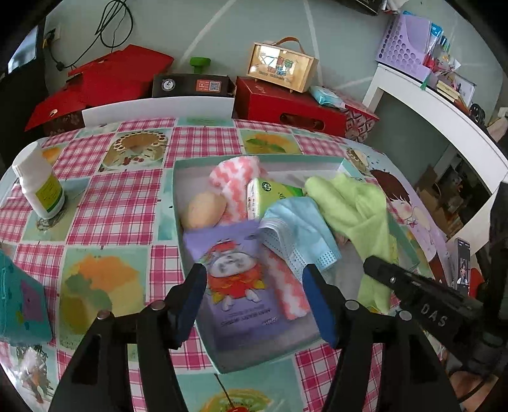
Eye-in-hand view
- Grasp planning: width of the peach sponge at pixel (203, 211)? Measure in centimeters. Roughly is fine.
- 4 cm.
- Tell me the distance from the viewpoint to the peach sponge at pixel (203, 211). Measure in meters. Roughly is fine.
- 0.18 m.
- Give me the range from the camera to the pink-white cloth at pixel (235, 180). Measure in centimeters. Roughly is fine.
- 20 cm.
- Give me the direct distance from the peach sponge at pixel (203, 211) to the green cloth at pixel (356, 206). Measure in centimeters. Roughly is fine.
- 16 cm.
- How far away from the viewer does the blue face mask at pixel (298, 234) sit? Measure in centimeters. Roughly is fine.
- 17 cm.
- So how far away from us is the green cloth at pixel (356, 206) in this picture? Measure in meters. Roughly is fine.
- 0.19 m.
